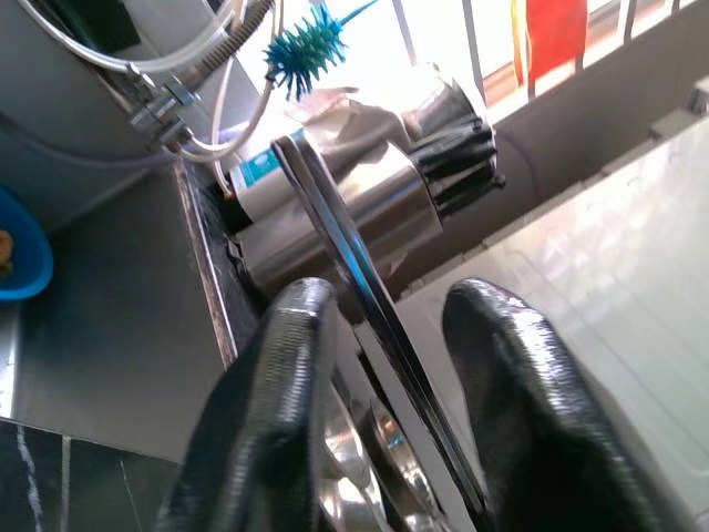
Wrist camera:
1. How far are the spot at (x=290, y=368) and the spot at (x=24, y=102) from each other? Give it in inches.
roughly 21.3 in
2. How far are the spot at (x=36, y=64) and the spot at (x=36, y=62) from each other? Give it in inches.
roughly 0.1 in
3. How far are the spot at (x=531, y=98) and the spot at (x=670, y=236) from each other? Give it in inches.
roughly 14.0 in
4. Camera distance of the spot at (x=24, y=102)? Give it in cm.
roughly 44.8 cm
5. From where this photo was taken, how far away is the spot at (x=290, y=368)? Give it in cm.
roughly 6.5 cm
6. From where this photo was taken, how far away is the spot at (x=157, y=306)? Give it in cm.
roughly 41.5 cm
